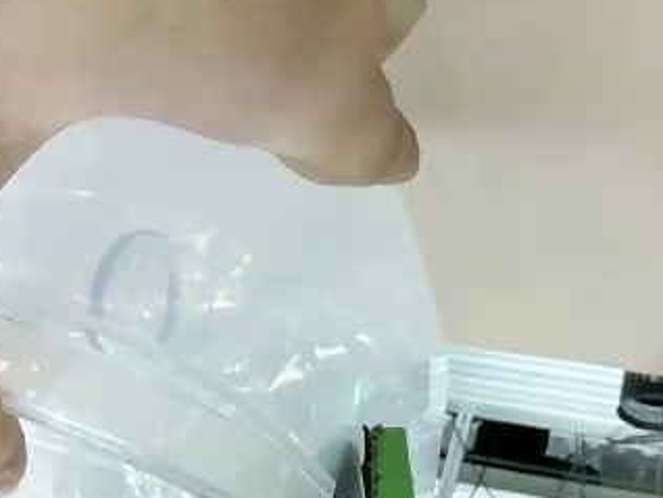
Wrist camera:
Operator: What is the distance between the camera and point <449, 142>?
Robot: 38.4 cm
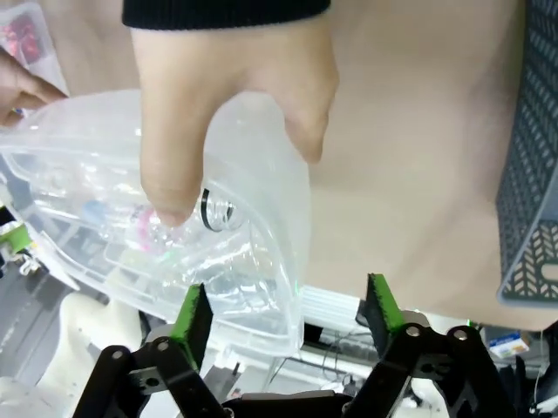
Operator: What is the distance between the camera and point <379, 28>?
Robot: 23.8 cm
